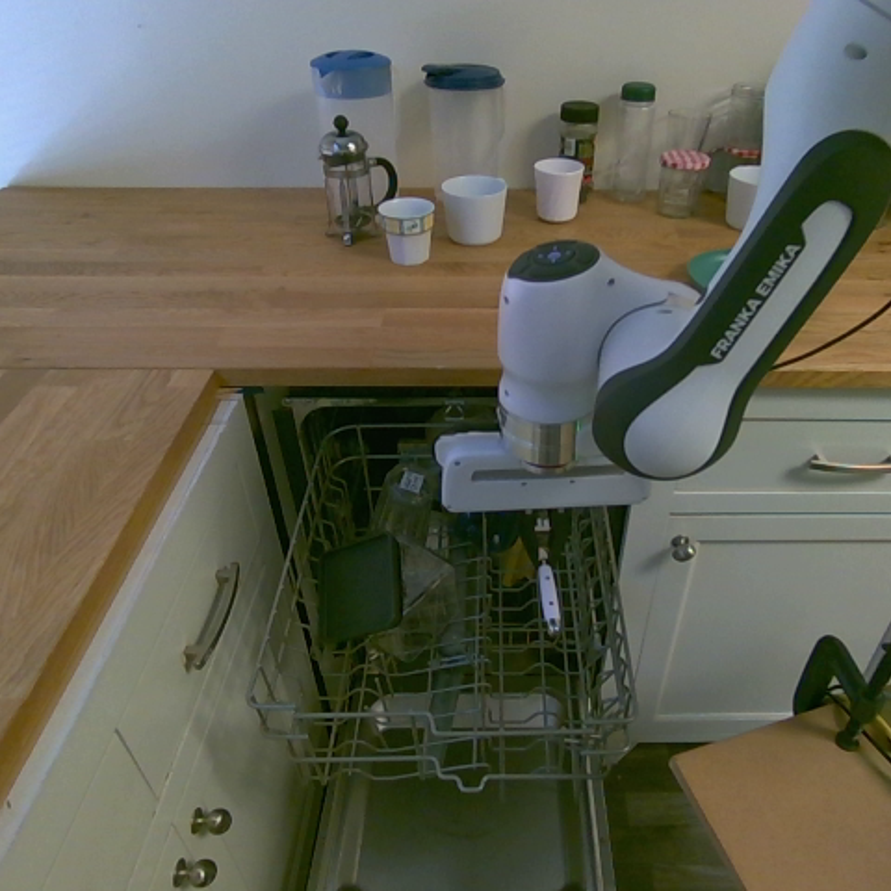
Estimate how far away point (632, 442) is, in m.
0.507
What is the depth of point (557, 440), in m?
0.621
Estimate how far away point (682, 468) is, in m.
0.513
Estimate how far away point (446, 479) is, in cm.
68.1
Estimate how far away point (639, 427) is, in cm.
50.0
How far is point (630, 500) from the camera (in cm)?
70.3
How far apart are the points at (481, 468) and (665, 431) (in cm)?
22.2
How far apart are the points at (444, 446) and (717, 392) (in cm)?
27.0
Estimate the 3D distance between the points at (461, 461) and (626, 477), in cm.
15.5
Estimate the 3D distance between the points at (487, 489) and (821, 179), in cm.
38.2
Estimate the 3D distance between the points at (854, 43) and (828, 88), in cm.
2.5
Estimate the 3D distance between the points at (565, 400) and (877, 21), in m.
0.314
